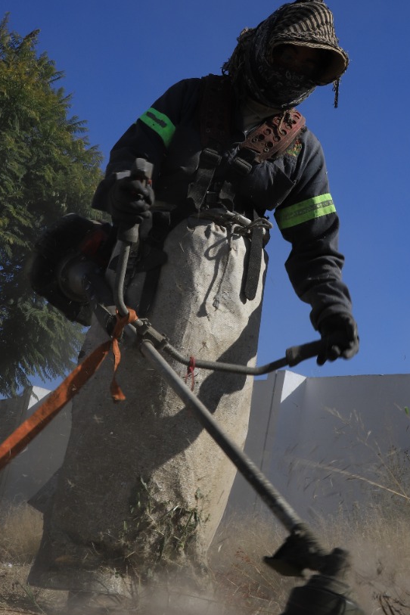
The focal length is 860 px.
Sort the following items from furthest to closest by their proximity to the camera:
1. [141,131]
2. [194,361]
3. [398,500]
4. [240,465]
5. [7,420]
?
[7,420] > [398,500] > [141,131] > [194,361] > [240,465]

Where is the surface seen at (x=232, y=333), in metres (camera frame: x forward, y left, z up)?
(3.48, -0.11, -0.10)

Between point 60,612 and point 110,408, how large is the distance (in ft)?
2.44

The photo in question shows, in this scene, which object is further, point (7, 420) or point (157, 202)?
point (7, 420)

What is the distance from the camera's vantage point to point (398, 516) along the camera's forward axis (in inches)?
167

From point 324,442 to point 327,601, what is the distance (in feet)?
20.9

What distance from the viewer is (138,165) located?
2922 mm

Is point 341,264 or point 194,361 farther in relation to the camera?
point 341,264

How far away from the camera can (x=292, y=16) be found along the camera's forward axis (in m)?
3.31

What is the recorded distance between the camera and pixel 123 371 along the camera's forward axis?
3338mm

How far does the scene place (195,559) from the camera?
3.37 m

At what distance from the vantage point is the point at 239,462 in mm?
2227

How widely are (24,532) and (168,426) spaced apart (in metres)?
3.41

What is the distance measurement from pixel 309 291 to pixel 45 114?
9009 millimetres

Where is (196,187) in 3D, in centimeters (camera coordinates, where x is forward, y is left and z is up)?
(339, 3, 48)

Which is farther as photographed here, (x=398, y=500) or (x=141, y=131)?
(x=398, y=500)

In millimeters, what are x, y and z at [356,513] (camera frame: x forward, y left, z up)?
(6033, -1055, -1423)

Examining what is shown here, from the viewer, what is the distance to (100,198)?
3335 millimetres

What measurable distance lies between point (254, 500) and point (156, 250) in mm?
4986

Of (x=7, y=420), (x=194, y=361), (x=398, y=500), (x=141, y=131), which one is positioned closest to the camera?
(x=194, y=361)

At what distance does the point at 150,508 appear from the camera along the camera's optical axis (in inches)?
128

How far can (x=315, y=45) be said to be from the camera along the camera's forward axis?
3248mm

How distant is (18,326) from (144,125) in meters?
8.65
